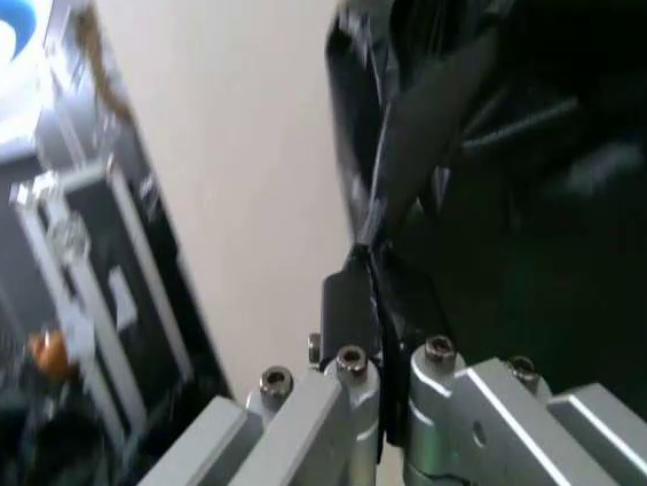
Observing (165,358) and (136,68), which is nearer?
(136,68)

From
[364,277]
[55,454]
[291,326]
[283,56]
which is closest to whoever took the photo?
[364,277]

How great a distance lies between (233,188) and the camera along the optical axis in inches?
18.95

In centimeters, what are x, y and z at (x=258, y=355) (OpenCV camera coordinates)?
(-9.9, 12.7, 55.9)

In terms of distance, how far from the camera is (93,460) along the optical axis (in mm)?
852

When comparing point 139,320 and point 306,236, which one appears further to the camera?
point 139,320

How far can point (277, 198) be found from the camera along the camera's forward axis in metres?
0.428

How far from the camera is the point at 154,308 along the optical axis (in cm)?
105.2

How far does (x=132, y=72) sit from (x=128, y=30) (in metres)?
0.048

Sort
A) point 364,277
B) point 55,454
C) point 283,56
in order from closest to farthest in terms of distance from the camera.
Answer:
1. point 364,277
2. point 283,56
3. point 55,454

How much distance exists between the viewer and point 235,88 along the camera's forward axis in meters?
0.423

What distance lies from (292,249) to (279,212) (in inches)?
1.37

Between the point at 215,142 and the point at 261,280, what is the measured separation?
0.475 feet

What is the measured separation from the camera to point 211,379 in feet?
3.663

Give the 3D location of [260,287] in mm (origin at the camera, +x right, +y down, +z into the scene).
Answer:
(-85, 44, 501)

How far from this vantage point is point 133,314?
101.7cm

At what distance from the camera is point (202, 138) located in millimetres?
497

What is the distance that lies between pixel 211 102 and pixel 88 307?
72.0cm

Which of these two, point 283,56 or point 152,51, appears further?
point 152,51

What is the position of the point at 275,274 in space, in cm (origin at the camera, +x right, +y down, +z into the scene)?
(-6.1, 3.0, 47.1)

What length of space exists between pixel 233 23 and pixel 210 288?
320 mm

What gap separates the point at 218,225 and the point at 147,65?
20.0 centimetres

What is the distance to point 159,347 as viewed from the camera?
1048 millimetres
